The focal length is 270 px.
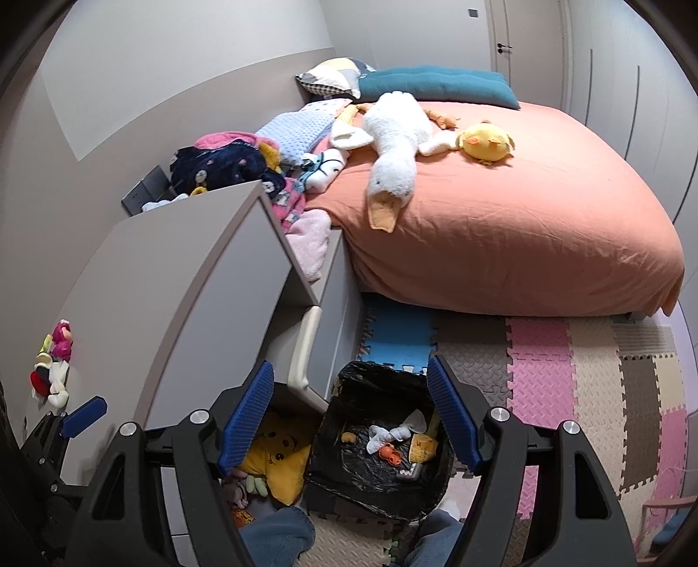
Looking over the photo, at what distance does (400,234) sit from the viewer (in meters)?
0.730

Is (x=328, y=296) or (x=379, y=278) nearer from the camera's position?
(x=328, y=296)

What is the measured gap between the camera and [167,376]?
214 mm

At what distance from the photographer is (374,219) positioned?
2.215 feet

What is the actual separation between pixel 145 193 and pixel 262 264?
538mm

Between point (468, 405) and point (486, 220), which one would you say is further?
point (486, 220)

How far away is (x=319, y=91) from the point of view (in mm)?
1395

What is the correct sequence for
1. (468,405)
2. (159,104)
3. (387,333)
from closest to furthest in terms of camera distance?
1. (468,405)
2. (159,104)
3. (387,333)

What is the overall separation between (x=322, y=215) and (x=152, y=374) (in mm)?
631

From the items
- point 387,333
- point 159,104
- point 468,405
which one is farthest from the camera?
point 387,333

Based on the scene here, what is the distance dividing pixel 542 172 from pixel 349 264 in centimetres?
79.9

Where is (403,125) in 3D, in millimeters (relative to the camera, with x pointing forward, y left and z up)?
(811, -188, 601)

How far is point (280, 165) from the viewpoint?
76.0 centimetres

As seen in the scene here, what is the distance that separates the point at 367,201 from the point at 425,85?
1307 millimetres

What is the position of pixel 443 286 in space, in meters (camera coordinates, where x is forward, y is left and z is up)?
(0.844, -0.306, 0.024)

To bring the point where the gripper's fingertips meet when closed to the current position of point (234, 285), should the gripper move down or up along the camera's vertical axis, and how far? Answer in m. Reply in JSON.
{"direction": "up", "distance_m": 0.048}

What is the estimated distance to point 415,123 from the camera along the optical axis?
0.835 m

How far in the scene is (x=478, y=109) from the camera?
1.176 m

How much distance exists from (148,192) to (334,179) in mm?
601

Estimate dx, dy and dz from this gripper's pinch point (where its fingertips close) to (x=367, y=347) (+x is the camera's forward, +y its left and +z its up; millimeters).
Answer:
(859, -60, -166)

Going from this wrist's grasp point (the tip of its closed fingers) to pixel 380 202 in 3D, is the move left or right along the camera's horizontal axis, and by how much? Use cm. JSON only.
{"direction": "right", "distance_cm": 7.8}

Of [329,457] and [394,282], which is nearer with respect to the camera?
[329,457]

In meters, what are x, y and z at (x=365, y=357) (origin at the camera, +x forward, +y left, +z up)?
(0.970, -0.056, -0.235)

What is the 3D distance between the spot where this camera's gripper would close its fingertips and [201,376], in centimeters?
22.9

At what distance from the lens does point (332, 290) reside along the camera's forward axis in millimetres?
700

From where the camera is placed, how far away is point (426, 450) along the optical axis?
0.684m

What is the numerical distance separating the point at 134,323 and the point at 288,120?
3.319 ft
